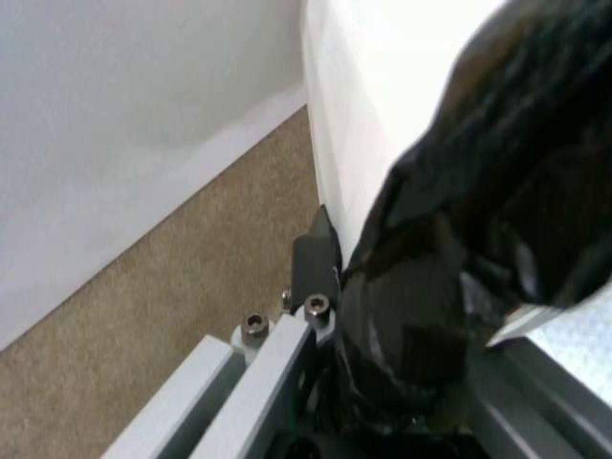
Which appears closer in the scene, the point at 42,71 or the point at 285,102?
the point at 42,71

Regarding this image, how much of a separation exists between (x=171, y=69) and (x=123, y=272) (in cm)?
23.1

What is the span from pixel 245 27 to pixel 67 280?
0.26 metres

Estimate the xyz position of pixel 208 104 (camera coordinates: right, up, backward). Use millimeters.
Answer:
(-90, 84, -282)

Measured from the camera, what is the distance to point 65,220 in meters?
0.25

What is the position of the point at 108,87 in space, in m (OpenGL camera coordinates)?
(-0.125, 0.067, -0.195)

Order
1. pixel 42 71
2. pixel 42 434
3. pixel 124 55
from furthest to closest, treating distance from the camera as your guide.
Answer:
1. pixel 42 434
2. pixel 124 55
3. pixel 42 71

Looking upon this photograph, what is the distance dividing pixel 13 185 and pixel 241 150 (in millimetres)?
243

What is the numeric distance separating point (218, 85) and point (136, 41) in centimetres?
9.0

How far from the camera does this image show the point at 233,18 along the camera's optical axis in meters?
0.23

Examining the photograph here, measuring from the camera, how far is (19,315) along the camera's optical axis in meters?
0.29

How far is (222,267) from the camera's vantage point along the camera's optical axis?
1.309ft

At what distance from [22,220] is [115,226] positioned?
0.297 feet

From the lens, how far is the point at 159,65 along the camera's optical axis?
0.696 ft

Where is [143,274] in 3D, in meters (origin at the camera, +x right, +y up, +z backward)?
(-0.198, -0.042, -0.377)

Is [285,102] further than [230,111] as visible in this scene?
Yes

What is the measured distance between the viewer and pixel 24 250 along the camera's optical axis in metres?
0.24

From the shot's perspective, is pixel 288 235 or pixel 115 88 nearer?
pixel 115 88

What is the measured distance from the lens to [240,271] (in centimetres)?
40.2

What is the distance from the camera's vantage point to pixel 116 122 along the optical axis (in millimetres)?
218

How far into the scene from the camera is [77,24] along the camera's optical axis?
0.528 feet

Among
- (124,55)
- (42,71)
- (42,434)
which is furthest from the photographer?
(42,434)

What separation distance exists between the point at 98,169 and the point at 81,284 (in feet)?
0.50
